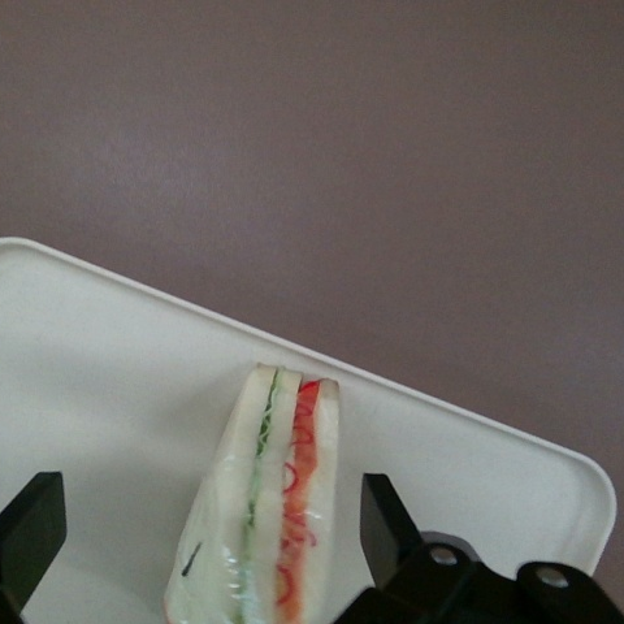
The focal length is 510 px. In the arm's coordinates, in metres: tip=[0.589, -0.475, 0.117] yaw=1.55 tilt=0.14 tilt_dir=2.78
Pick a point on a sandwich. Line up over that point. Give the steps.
Sandwich: at (271, 508)
Going straight down, the gripper lands at: (221, 408)
Offset right in the picture ≈ 0.021 m
Offset up in the picture ≈ -0.026 m
Picture right, in the arm's axes = (cos(yaw), sin(yaw)) = (cos(1.55), sin(1.55)) = (0.021, 1.000)
Picture up, in the arm's axes = (-sin(yaw), cos(yaw)) = (-1.000, 0.021)
Move = offset right * picture right + offset up * picture up = 0.021 * (0.021, 1.000) + (-0.026) * (-1.000, 0.021) = (0.026, 0.020) m
Target = tip + move = (0.589, -0.475) + (0.026, 0.020) = (0.615, -0.455) m
Distance to move = sqrt(0.026^2 + 0.020^2) = 0.033 m
Already lined up (within 0.02 m)? 0.033 >= 0.02, so no
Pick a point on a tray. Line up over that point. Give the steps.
Tray: at (70, 377)
Going straight down, the gripper lands at: (221, 408)
Offset right in the picture ≈ -0.079 m
Offset up in the picture ≈ 0.017 m
Picture right, in the arm's axes = (cos(yaw), sin(yaw)) = (cos(1.55), sin(1.55)) = (0.021, 1.000)
Picture up, in the arm's axes = (-sin(yaw), cos(yaw)) = (-1.000, 0.021)
Move = offset right * picture right + offset up * picture up = -0.079 * (0.021, 1.000) + 0.017 * (-1.000, 0.021) = (-0.019, -0.079) m
Target = tip + move = (0.589, -0.475) + (-0.019, -0.079) = (0.570, -0.554) m
Distance to move = sqrt((-0.019)^2 + (-0.079)^2) = 0.081 m
Already lined up (within 0.02 m)? 0.081 >= 0.02, so no
